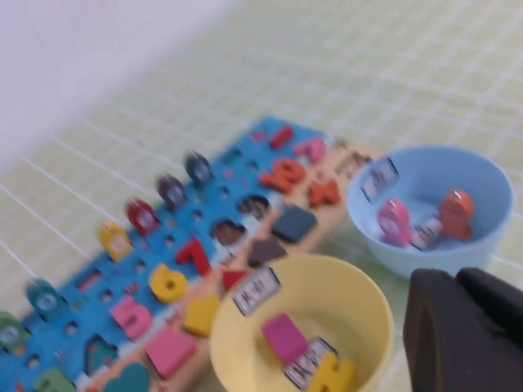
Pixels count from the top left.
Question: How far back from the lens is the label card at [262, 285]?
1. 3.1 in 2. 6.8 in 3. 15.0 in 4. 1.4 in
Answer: 3

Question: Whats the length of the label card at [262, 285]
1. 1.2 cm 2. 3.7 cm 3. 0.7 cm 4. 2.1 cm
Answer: 2

